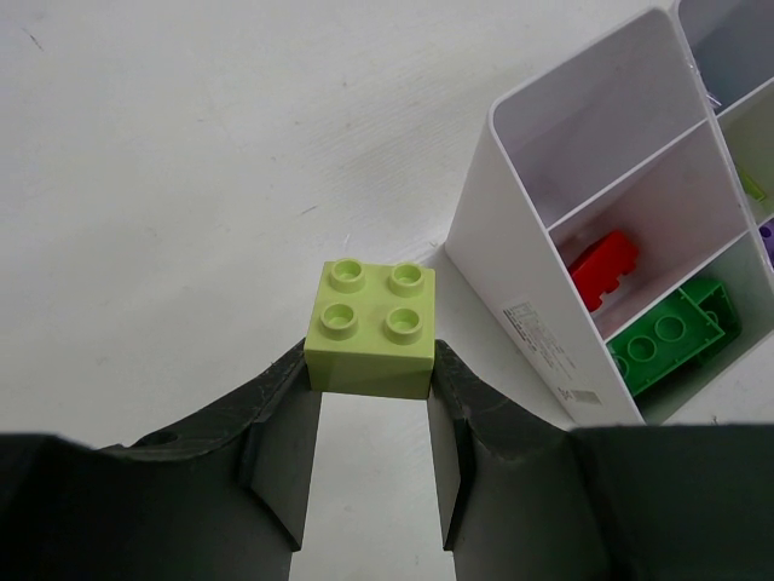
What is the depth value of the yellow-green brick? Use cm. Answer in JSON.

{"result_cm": 11.5}

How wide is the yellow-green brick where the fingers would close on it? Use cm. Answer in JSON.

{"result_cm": 3.1}

